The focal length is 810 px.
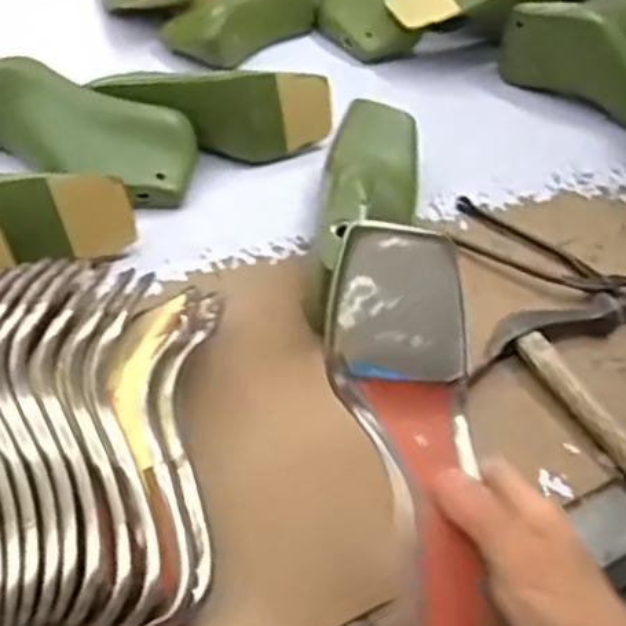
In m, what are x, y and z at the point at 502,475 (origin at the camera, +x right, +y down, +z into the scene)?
(0.096, 0.083, 0.417)

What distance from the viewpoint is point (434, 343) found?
1.412 ft

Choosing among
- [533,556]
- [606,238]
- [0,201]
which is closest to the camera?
[533,556]

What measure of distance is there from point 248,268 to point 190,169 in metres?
0.117

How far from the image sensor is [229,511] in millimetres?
561

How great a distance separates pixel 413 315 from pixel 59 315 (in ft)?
0.691

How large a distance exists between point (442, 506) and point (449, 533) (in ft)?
0.041

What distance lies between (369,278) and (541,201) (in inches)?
14.92

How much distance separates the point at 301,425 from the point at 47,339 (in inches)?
7.77

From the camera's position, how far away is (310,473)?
1.851 feet

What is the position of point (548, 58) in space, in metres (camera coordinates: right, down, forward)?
(0.239, -0.259, 0.838)

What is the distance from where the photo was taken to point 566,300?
63.0 centimetres

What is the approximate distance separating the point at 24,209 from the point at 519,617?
408 millimetres

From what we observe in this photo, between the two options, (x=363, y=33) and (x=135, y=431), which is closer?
(x=135, y=431)

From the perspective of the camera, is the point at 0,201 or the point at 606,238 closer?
the point at 0,201

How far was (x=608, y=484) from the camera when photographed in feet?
1.715

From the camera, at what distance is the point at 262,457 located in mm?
576

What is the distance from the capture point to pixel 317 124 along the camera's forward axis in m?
0.732

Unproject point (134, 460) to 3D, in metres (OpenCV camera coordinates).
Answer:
(-0.101, 0.083, 0.455)

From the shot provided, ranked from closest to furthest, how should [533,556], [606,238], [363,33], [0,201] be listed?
[533,556], [0,201], [606,238], [363,33]

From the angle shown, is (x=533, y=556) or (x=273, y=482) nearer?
(x=533, y=556)

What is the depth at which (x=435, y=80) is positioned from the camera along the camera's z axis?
0.887 m

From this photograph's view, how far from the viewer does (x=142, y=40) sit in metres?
0.855
